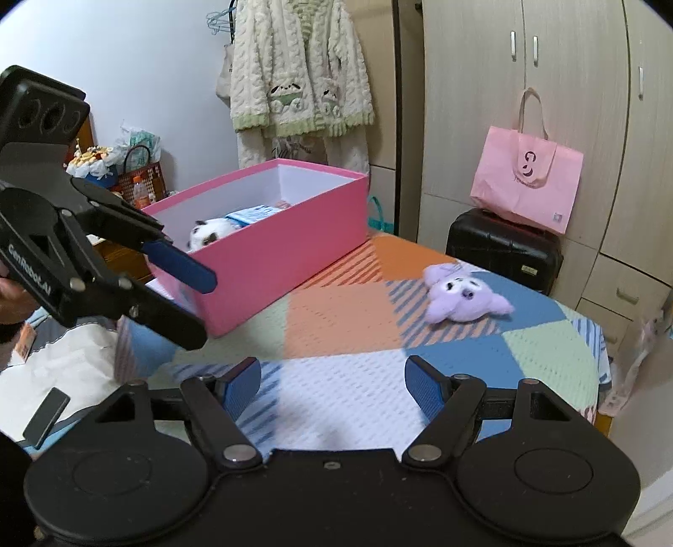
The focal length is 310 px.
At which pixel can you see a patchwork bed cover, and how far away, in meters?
(345, 320), 0.350 meters

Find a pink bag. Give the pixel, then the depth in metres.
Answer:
[528,185], 0.728 metres

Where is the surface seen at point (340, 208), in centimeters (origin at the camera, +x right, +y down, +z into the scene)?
(1.1, -11.1, 40.7)

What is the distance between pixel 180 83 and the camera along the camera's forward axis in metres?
1.143

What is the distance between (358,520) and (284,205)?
1.674 ft

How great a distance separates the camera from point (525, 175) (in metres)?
0.730

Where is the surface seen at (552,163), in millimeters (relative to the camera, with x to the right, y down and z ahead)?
(627, -366, 670)

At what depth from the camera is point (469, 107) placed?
32.43 inches

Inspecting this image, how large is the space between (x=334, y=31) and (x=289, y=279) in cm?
108.5

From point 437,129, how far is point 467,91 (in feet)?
0.606

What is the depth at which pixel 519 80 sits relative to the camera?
0.662 metres

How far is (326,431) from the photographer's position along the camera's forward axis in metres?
0.241

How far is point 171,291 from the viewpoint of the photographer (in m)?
0.364

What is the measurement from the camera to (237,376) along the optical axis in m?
0.110

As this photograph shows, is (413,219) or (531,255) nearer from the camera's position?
(531,255)

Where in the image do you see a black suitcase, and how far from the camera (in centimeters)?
[504, 247], 78.3 centimeters

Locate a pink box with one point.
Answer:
(269, 247)

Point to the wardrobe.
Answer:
(589, 84)

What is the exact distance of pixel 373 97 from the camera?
1128 mm

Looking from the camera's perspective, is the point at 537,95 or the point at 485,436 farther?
the point at 537,95

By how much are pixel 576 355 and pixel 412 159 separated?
1196 mm

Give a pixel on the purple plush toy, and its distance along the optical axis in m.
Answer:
(462, 296), 0.321 m

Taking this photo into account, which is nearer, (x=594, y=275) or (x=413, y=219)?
(x=594, y=275)
